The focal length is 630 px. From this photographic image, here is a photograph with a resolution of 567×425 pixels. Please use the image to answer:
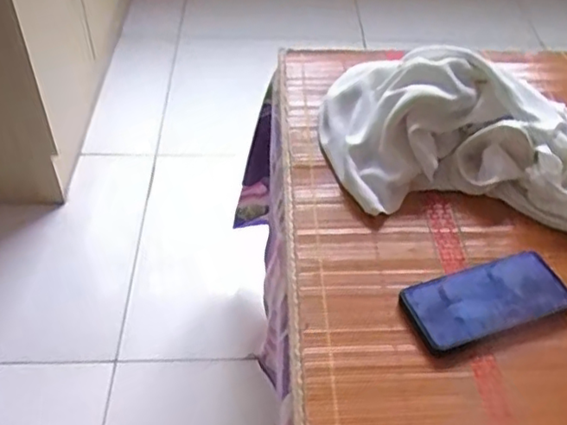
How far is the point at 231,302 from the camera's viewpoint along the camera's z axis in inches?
55.51

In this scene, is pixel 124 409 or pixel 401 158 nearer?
pixel 401 158

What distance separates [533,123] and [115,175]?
1.121 meters

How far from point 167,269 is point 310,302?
0.924 metres

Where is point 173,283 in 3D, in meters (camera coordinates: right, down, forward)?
(-0.255, 0.165, 1.458)

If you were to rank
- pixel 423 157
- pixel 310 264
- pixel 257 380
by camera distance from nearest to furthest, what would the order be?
pixel 310 264 → pixel 423 157 → pixel 257 380

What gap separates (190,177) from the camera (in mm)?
1610

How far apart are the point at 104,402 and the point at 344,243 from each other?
2.435 feet

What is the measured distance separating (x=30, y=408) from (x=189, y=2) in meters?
1.715

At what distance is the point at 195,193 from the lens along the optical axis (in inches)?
62.76

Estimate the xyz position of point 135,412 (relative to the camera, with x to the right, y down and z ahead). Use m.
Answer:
(-0.280, 0.379, 1.193)

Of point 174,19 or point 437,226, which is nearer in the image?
point 437,226

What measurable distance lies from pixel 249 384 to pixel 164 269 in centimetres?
40.5

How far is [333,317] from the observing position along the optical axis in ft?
1.943

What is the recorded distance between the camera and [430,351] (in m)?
0.561

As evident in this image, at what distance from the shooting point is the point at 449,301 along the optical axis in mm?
592

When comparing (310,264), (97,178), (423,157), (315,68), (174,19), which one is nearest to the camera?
(310,264)

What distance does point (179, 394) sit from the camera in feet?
3.942

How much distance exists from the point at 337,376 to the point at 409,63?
0.417 m

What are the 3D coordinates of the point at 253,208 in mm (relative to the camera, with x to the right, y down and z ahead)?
(-58, -8, 1225)

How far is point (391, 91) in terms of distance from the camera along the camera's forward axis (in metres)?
0.750

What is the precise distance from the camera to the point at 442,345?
55.7 cm

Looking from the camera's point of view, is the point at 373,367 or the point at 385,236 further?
the point at 385,236
